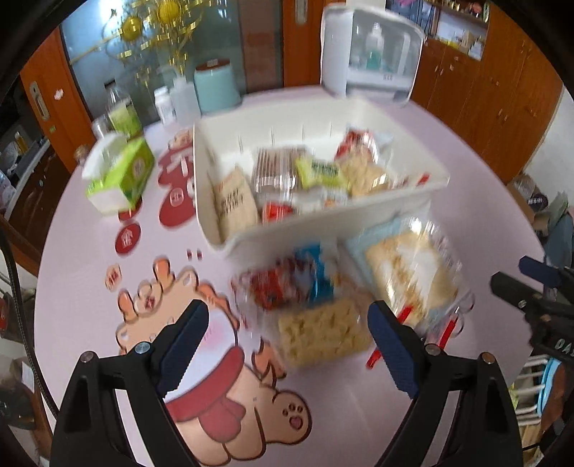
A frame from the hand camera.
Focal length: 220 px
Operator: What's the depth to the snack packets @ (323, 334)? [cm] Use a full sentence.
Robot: The z-distance from the camera to the snack packets @ (323, 334) is 19.2 cm.
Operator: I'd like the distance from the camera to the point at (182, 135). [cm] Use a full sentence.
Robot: The point at (182, 135) lies at roughly 42.9 cm from the camera.
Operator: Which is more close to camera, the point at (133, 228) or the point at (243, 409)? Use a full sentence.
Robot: Looking at the point at (133, 228) and the point at (243, 409), what sits nearer the lens is the point at (243, 409).
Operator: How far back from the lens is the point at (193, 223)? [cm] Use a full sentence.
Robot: The range from the camera to the point at (193, 223) is 29.7 cm.
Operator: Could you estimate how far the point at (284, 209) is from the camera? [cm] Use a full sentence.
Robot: Seen from the camera, the point at (284, 209) lies at a depth of 26.5 cm.
